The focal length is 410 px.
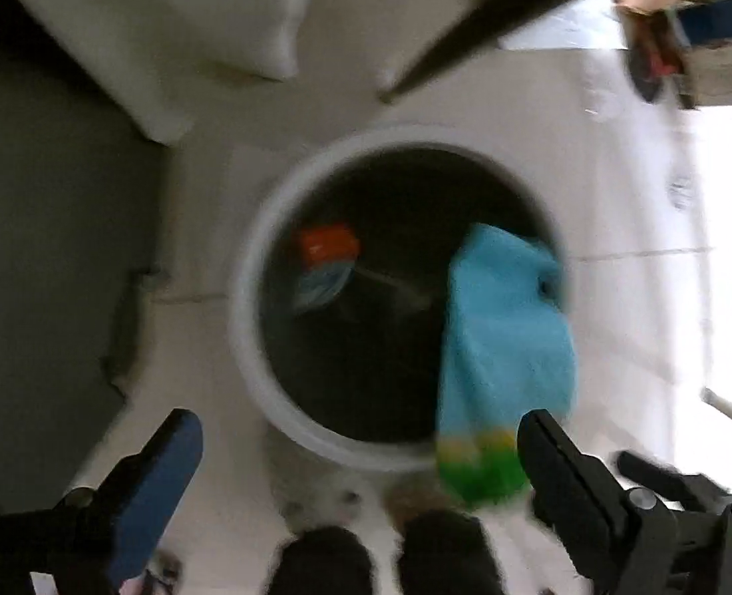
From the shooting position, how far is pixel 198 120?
0.418 meters

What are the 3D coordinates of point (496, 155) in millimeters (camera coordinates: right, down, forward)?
(87, -94, 250)

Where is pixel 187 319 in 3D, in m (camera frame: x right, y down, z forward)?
(-0.230, 0.029, 0.490)

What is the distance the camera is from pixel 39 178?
0.636 feet

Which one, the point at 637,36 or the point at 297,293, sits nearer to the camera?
the point at 297,293

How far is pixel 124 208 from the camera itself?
352 millimetres

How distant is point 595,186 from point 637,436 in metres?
0.586

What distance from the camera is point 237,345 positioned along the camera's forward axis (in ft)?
0.788

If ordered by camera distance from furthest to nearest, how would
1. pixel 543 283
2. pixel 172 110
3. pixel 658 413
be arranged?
pixel 658 413 > pixel 172 110 > pixel 543 283

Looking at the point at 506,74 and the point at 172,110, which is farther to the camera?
the point at 506,74

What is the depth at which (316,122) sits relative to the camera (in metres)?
0.459

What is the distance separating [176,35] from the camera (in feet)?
0.634

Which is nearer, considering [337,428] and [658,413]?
[337,428]

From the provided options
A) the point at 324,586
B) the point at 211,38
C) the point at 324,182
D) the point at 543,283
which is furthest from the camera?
the point at 324,586

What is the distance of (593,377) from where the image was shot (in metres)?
0.655

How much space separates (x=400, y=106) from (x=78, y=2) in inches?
16.11

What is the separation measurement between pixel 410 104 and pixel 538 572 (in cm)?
110.3

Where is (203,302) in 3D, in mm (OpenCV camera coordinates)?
(-205, 7, 490)

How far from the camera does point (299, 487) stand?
1.686 ft

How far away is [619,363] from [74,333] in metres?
0.831

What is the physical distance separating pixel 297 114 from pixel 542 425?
17.90 inches

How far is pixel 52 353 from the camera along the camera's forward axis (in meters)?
0.254

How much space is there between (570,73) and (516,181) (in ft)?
1.332
